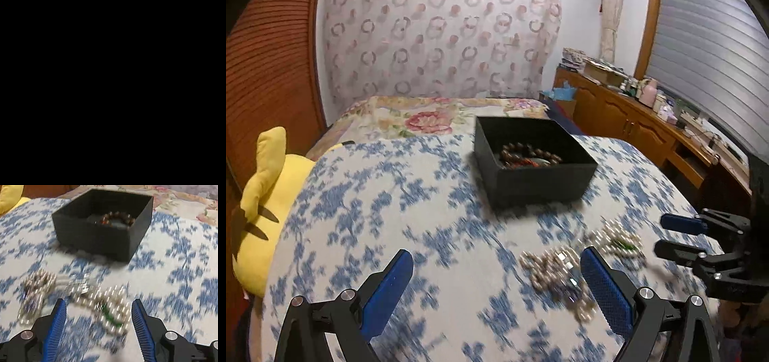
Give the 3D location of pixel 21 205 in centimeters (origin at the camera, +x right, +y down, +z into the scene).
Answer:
(-27.1, -20.9, 43.7)

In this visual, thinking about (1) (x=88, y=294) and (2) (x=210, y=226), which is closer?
(1) (x=88, y=294)

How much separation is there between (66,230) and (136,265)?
0.115 m

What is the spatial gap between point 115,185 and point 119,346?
4.375 ft

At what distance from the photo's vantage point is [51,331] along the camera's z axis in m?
0.079

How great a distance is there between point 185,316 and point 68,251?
0.640ft

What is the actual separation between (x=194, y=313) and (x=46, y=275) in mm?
188

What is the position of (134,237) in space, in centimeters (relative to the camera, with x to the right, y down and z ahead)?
(3.5, -4.9, 22.1)

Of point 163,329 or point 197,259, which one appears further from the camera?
point 197,259

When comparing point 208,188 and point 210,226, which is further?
point 208,188

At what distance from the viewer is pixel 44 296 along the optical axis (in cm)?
18.0

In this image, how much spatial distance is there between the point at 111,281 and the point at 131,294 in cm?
3.1

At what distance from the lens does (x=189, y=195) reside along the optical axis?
3.627 ft

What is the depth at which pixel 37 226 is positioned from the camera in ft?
1.074

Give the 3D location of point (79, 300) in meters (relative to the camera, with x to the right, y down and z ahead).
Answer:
(-0.035, 0.032, 0.191)

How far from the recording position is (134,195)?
0.280 m

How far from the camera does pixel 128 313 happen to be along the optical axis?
168mm

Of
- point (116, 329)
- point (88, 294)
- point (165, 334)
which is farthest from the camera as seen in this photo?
point (88, 294)

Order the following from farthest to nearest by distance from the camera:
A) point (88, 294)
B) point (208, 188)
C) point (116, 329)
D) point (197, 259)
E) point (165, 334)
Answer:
point (208, 188) > point (197, 259) > point (88, 294) > point (116, 329) > point (165, 334)

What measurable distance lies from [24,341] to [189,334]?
0.157m

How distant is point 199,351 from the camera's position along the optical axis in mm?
66

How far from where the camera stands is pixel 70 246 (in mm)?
263

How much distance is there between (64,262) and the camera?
24.3 cm
